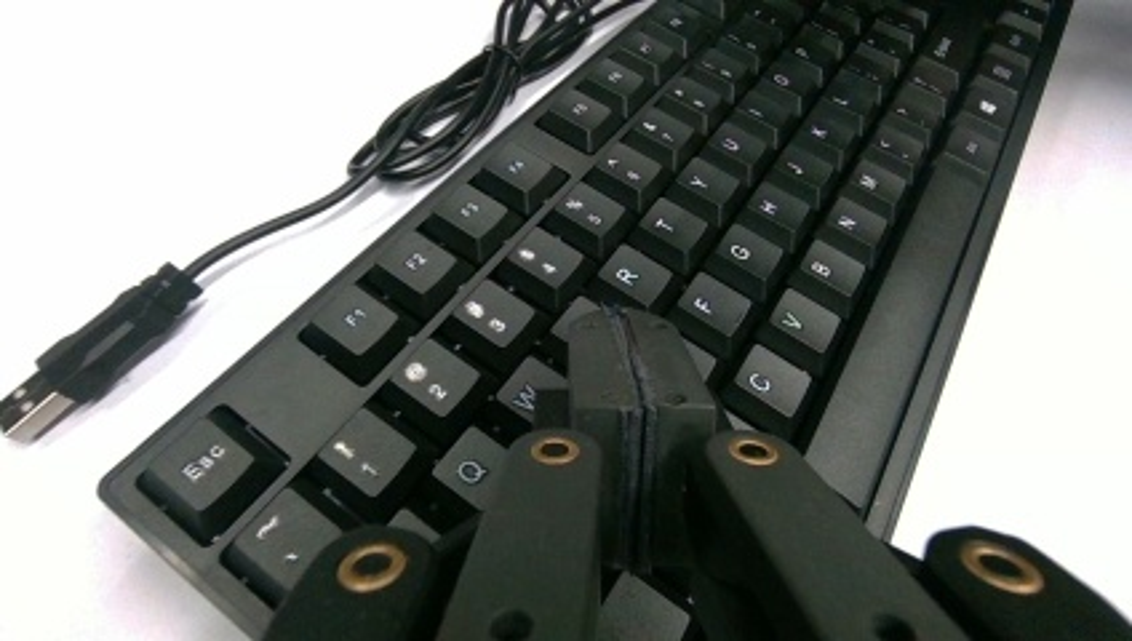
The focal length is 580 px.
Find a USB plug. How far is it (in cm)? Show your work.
Pixel: (92, 356)
Edge pixels: (79, 332), (115, 378)
Span in the image = sqrt((115 - 79)^2 + (378 - 332)^2) = 58 px
Actual span ≈ 1.2 cm
Distance from the camera = focal length * actual span / span in the image = 580 * 1.2 / 58 = 12.0 cm
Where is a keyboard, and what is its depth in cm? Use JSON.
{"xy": [748, 182], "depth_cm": 16.1}
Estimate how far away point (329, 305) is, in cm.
12.3
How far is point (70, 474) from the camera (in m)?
0.12
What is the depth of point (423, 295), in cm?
12.6
